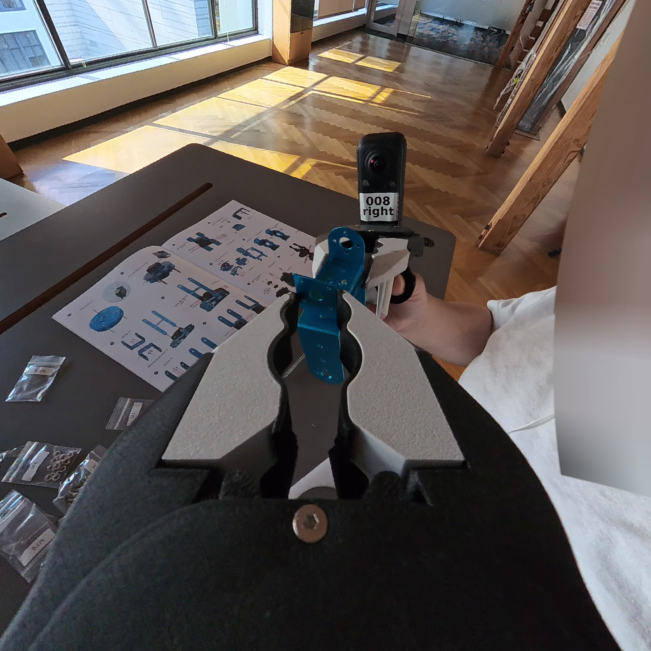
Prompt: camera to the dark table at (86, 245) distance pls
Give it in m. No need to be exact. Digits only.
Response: 0.52

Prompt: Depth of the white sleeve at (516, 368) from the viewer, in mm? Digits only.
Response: 320

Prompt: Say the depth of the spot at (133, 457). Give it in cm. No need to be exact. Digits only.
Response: 6

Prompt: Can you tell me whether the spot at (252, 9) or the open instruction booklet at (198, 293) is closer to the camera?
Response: open instruction booklet at (198, 293)

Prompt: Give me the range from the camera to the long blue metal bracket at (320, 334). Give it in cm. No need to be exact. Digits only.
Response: 16

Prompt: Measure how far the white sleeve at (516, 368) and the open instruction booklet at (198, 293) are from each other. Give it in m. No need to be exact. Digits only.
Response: 0.45

